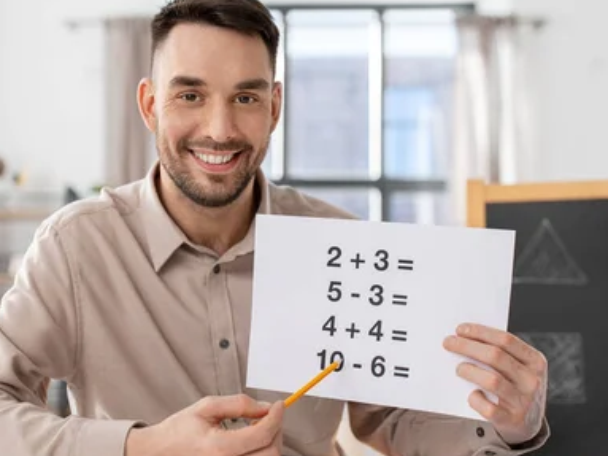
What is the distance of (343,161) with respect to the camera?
5.97 m

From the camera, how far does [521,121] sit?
5.62 meters

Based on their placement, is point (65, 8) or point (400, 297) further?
point (65, 8)

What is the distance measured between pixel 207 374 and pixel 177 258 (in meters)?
0.20

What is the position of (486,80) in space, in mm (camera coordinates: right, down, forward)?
(1165, -944, 5675)

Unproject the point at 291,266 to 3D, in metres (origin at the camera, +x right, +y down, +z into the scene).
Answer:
(-0.02, 0.05, 1.14)

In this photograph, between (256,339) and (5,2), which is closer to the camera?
(256,339)

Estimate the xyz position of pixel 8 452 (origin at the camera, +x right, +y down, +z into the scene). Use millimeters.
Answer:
(-357, 271, 1011)

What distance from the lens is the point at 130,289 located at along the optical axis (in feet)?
4.55

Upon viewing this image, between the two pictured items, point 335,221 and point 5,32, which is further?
point 5,32

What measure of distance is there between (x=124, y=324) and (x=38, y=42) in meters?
4.63

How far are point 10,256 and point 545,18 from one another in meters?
3.77

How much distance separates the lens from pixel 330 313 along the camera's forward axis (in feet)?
3.63

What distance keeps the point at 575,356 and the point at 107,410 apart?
3.63ft

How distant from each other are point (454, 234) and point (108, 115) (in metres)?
4.63

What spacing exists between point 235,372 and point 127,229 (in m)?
0.30

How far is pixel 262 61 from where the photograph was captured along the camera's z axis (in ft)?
4.78

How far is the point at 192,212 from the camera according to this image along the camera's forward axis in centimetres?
150

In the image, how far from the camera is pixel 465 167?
559cm

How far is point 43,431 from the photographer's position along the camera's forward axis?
1.02 meters

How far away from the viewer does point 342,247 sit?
3.67ft
